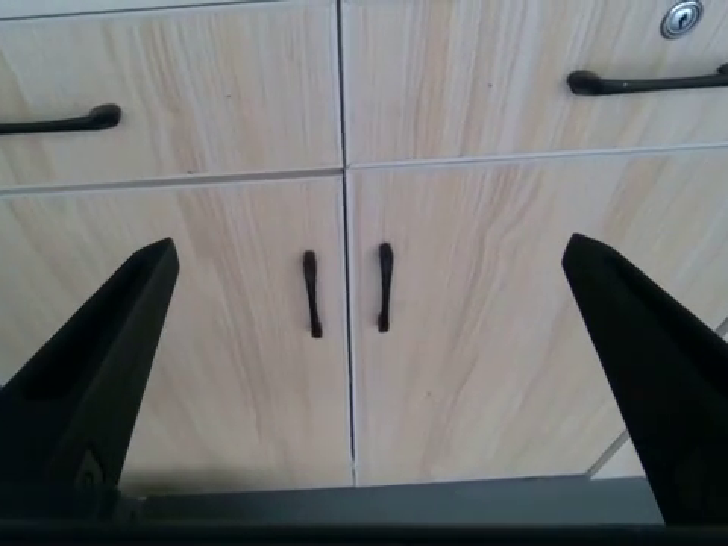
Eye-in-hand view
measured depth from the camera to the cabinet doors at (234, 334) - 50 cm
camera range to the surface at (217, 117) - 31 cm
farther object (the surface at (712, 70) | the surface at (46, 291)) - The surface at (46, 291)
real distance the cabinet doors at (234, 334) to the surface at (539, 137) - 33 cm
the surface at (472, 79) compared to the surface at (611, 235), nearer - The surface at (472, 79)
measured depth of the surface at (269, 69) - 28 cm
